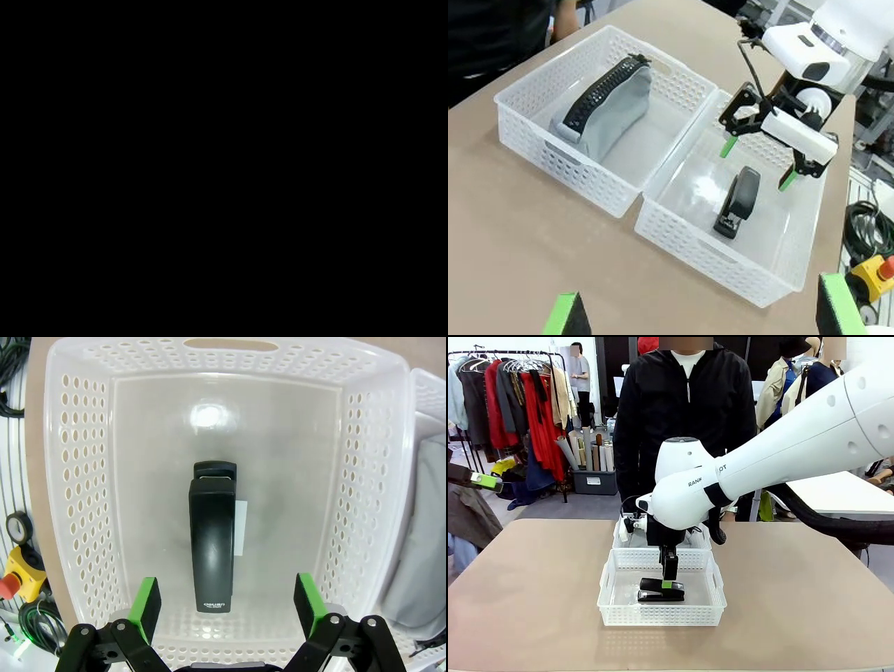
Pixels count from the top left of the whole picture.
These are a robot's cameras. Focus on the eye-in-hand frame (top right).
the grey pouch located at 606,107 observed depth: 54.2 cm
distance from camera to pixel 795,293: 54.4 cm
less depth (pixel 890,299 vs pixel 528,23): pixel 528,23
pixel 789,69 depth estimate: 40.1 cm
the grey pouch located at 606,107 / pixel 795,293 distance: 35.5 cm
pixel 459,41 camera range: 58.8 cm
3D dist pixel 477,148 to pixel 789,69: 38.8 cm
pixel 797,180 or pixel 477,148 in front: pixel 477,148
